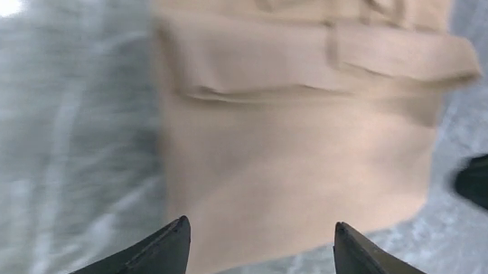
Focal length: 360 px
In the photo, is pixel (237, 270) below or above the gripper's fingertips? below
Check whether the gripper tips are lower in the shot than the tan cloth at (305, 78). yes
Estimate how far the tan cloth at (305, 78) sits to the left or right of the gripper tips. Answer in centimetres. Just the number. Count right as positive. +2.3
